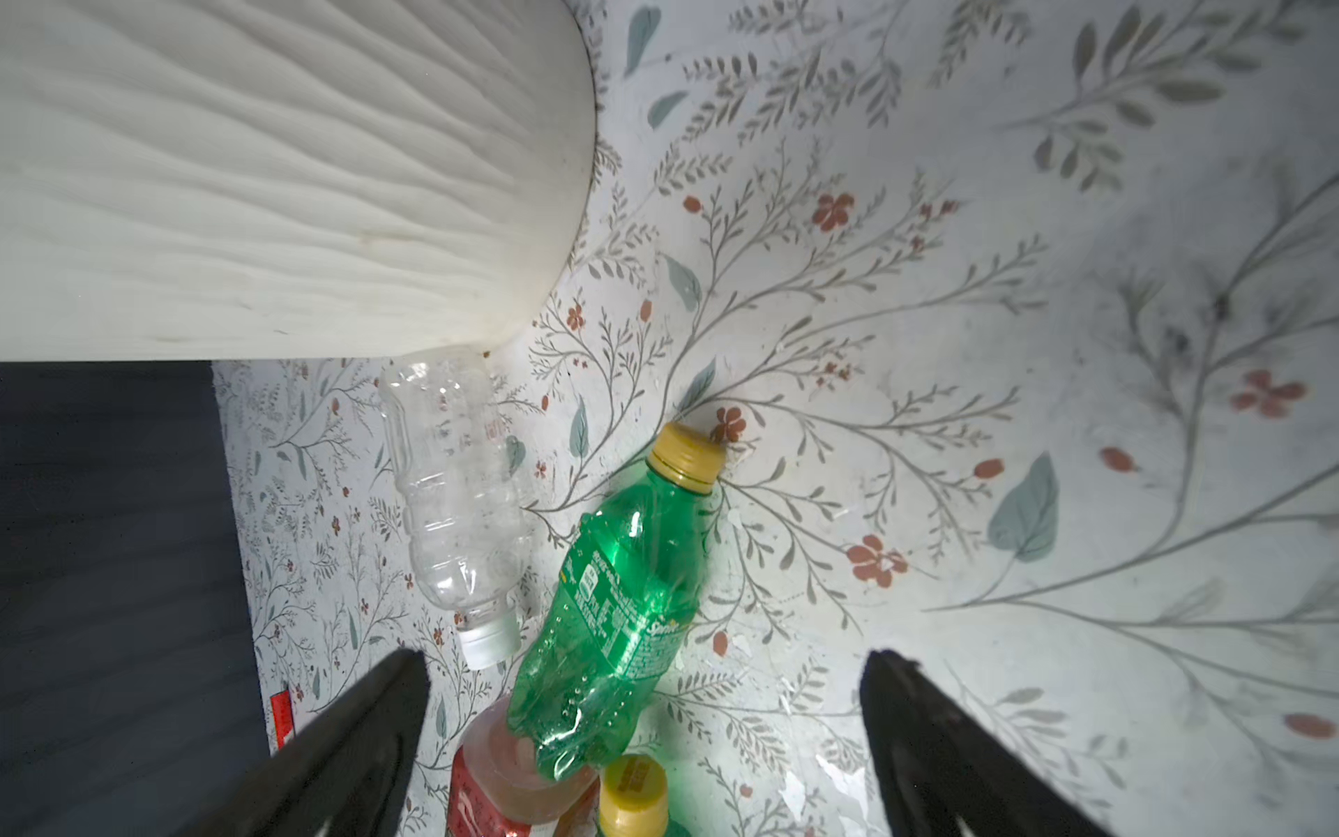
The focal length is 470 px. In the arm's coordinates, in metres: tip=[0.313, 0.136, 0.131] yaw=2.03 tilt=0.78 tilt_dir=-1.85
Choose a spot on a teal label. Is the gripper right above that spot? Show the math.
Teal label: at (639, 643)
Spot straight below the gripper: (812, 547)
Offset right in the picture ≈ -0.056 m
Offset up in the picture ≈ -0.035 m
Picture right, in the arm's axes = (cos(yaw), sin(yaw)) = (cos(2.03), sin(2.03)) = (-0.443, 0.896)
Picture up, in the arm's axes = (-sin(yaw), cos(yaw)) = (-0.896, -0.443)
Move = offset right * picture right + offset up * picture up = -0.056 * (-0.443, 0.896) + (-0.035) * (-0.896, -0.443) = (0.056, -0.035) m
Target = tip + move = (0.313, 0.136) + (0.056, -0.035) = (0.369, 0.101) m
Distance to move = sqrt(0.056^2 + (-0.035)^2) = 0.066 m
Lined up (within 0.02 m)? 0.066 >= 0.02, so no
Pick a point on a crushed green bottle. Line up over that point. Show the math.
Crushed green bottle: at (597, 660)
Spot straight below the gripper: (812, 547)
Offset right in the picture ≈ -0.076 m
Offset up in the picture ≈ -0.046 m
Picture right, in the arm's axes = (cos(yaw), sin(yaw)) = (cos(2.03), sin(2.03)) = (-0.443, 0.896)
Picture up, in the arm's axes = (-sin(yaw), cos(yaw)) = (-0.896, -0.443)
Move = offset right * picture right + offset up * picture up = -0.076 * (-0.443, 0.896) + (-0.046) * (-0.896, -0.443) = (0.075, -0.048) m
Target = tip + move = (0.313, 0.136) + (0.075, -0.048) = (0.388, 0.088) m
Distance to move = sqrt(0.075^2 + (-0.048)^2) = 0.089 m
Lined up already (within 0.02 m)? 0.089 >= 0.02, so no
